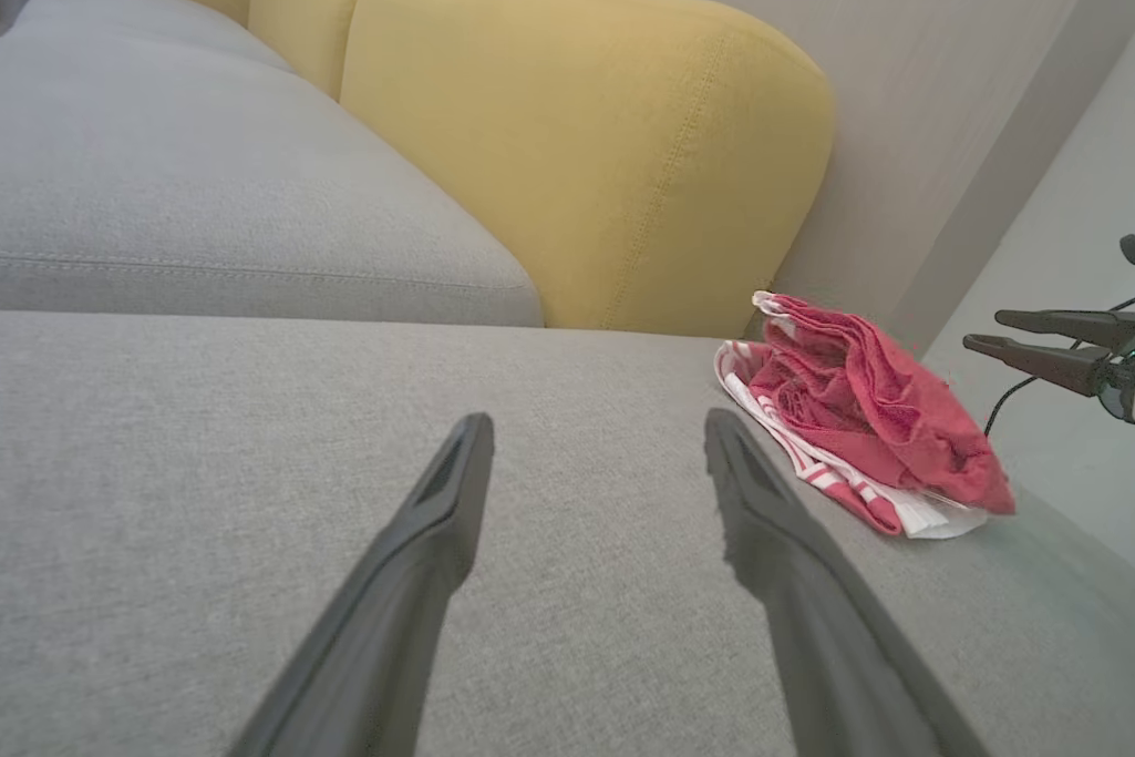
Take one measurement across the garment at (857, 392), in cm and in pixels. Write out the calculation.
Real size: about 17.0 cm
Edge pixels: (767, 343), (1004, 474)
Apparent size = sqrt((1004 - 767)^2 + (474 - 343)^2) = 271 px
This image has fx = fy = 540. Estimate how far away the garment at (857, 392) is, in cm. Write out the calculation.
Depth = focal length * real size / apparent size = 540 * 17.0 / 271 = 33.9 cm
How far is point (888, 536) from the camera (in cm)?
30.3
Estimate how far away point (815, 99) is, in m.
0.623
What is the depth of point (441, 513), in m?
0.078
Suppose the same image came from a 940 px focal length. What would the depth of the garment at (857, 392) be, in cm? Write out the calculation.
Depth = focal length * real size / apparent size = 940 * 17.0 / 271 = 59.0 cm
